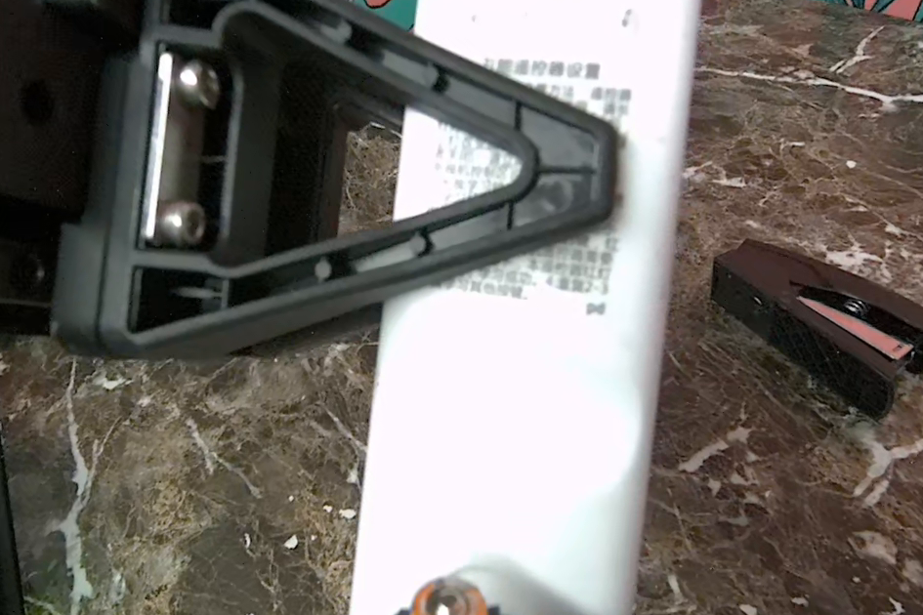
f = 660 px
[request] The spot occupied by the black stapler at x=854, y=331 is where the orange battery at x=450, y=608 needs to end up; what move in the camera's left/right, up/down and forward/back directions gets it there? (Unit: inches)
[reply] right: 7.8 / up: 0.7 / forward: 9.1
[request] Quick check: is the black stapler at x=854, y=331 narrow enough for fingers that open to 4 inches? Return a boolean.
[reply] True
